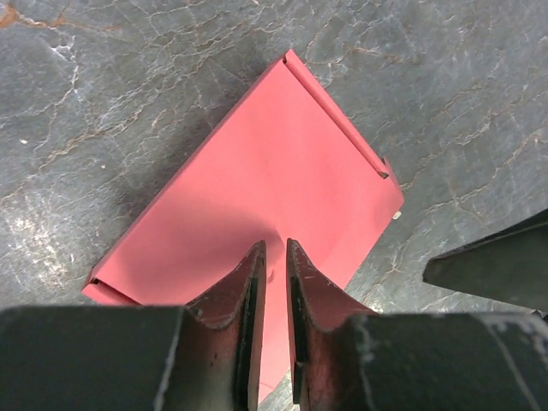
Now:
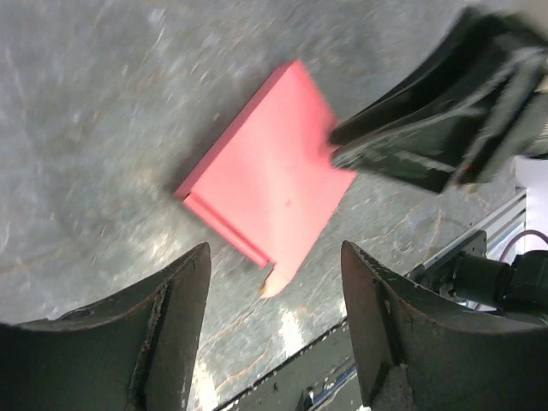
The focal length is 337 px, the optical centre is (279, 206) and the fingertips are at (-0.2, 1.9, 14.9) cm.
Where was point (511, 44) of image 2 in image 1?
out of view
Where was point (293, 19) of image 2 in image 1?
[294, 4]
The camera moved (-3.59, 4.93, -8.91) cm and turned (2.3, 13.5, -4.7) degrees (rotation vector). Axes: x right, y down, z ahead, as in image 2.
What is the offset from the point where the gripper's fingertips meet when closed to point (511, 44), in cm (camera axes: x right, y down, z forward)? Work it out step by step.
In image 1: out of view, so can't triangulate
Depth by eye ≈ 16.7 cm
Right of the camera ≈ 11.7 cm
Down from the camera ≈ -8.1 cm
From the fingertips = (right, down, depth) − fingertips = (11.7, -8.1, 16.7) − (-0.2, 1.9, 14.9) = (11.9, -10.0, 1.8) cm
Is that point where the fingertips would close? no
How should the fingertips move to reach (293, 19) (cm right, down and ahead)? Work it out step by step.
In image 1: (294, 4)
Lens distortion: small
Corrected for the turn = (294, 4) rotated by (-2.3, -13.5, 4.7) degrees = (230, 18)
Disparity in x = 230 − 293 = -63 px
Pixels from centre = 230 − 279 = -49 px
Depth = (focal length × move right − pixels from centre × move ahead) ÷ disparity = (337 × (-3.59) − (-49) × (-8.91)) ÷ (-63) = (-1209.83 − 436.59) ÷ (-63) = -1646.42 ÷ (-63) = 26.1 cm
Right of the camera ≈ 1.1 cm
Down from the camera ≈ -14.6 cm
From the fingertips = (right, down, depth) − fingertips = (1.1, -14.6, 26.1) − (-0.2, 1.9, 14.9) = (1.3, -16.5, 11.2) cm
Is that point where the fingertips would close? no
